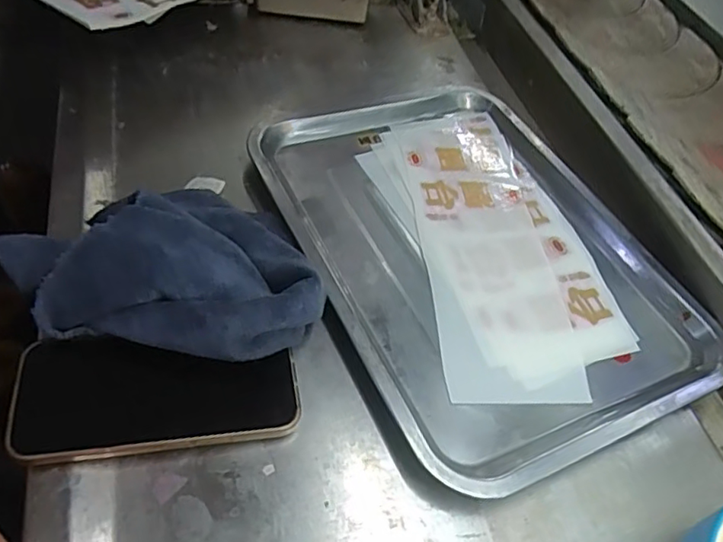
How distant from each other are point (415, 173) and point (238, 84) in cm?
20.0

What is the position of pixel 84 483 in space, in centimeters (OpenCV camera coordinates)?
(-15.0, 11.6, 31.0)

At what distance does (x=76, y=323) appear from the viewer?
0.336m

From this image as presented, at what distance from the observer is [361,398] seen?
0.361 m

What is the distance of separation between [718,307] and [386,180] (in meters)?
0.274

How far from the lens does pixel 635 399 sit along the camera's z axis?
39.1 centimetres

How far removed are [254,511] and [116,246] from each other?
0.171 meters

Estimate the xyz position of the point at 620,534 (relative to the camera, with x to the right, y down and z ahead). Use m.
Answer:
(0.151, 0.154, 0.343)

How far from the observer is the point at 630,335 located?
0.434 m

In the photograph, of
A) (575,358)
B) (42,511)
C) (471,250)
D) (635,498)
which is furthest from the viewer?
(471,250)

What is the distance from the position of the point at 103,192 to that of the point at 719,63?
67.1 cm

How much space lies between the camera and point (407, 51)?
66.8cm

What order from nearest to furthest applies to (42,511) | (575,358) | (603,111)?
(42,511) → (575,358) → (603,111)

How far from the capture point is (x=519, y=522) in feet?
1.111

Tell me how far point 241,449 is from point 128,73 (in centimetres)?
39.5

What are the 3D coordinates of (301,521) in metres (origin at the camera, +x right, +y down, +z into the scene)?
(-0.033, 0.138, 0.317)

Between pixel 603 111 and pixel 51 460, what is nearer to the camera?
pixel 51 460

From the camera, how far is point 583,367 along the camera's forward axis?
0.410m

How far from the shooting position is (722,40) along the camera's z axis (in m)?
0.703

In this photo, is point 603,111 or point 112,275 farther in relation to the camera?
point 603,111

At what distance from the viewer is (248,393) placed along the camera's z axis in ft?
1.294

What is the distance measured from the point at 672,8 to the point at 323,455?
0.731m

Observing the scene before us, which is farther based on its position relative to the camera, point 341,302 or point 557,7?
point 557,7
